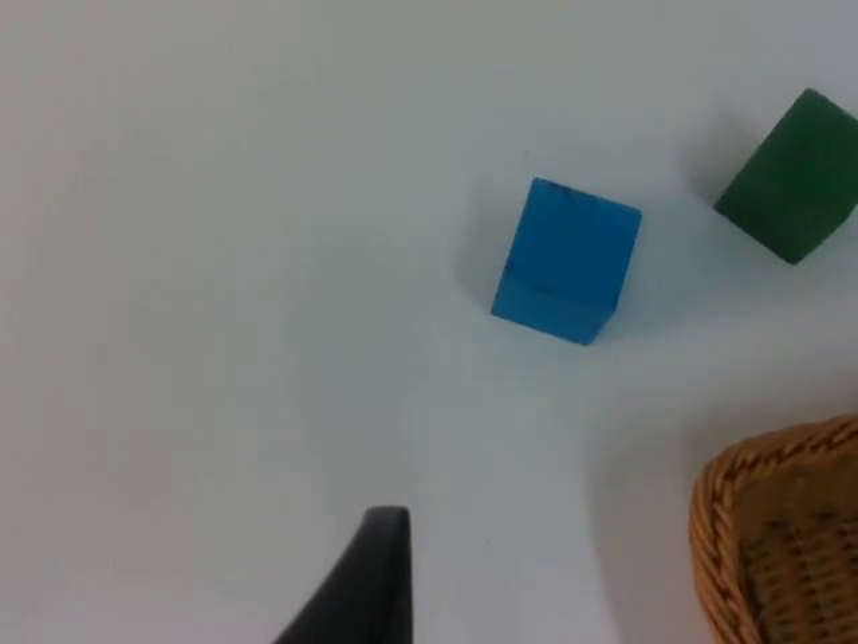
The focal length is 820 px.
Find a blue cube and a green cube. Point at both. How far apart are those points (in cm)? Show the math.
Blue cube: pixel (570, 254), depth ≈ 34.7 cm
Green cube: pixel (794, 193), depth ≈ 36.5 cm
Offset across the image ≈ 10.5 cm
Depth offset = 36.5 - 34.7 = 1.8 cm
Total distance = √(offset across the image² + depth offset²) = √(10.5² + 1.8²) = 10.7 cm
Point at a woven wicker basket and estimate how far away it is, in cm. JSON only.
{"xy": [772, 529], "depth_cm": 34.8}
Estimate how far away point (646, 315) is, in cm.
39.1
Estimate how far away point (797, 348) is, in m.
0.387
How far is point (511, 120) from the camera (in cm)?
42.7
